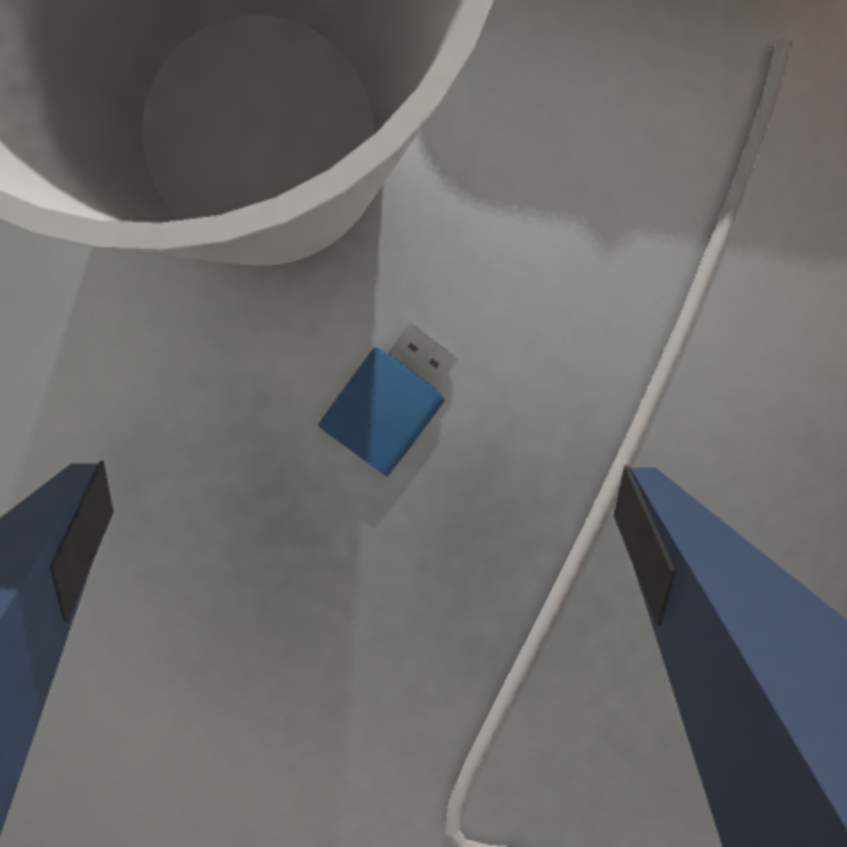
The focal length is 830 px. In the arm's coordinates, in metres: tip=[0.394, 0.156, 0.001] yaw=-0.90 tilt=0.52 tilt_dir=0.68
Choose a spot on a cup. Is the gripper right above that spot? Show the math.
Cup: at (152, 110)
Spot straight below the gripper: (365, 465)
Offset right in the image ≈ -0.050 m
Offset up in the image ≈ 0.082 m
Image right, in the arm's axes = (cos(yaw), sin(yaw)) = (cos(-0.90), sin(-0.90)) = (0.622, -0.783)
Image up, in the arm's axes = (-sin(yaw), cos(yaw)) = (0.783, 0.622)
Move = offset right × image right + offset up × image up = -0.050 × (0.622, -0.783) + 0.082 × (0.783, 0.622) = (0.033, 0.090) m
Goal = tip + move = (0.394, 0.156) + (0.033, 0.090) = (0.427, 0.246) m
Length of the move = √(0.033² + 0.090²) = 0.096 m
Lined up (within 0.02 m)? 0.096 ≥ 0.02, so no
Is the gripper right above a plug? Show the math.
Plug: at (390, 399)
Spot straight below the gripper: (365, 465)
Offset right in the image ≈ 0.005 m
Offset up in the image ≈ 0.016 m
Image right, in the arm's axes = (cos(yaw), sin(yaw)) = (cos(-0.90), sin(-0.90)) = (0.622, -0.783)
Image up, in the arm's axes = (-sin(yaw), cos(yaw)) = (0.783, 0.622)
Move = offset right × image right + offset up × image up = 0.005 × (0.622, -0.783) + 0.016 × (0.783, 0.622) = (0.016, 0.006) m
Goal = tip + move = (0.394, 0.156) + (0.016, 0.006) = (0.410, 0.162) m
Length of the move = √(0.016² + 0.006²) = 0.017 m
Lined up (within 0.02 m)? 0.017 < 0.02, so yes
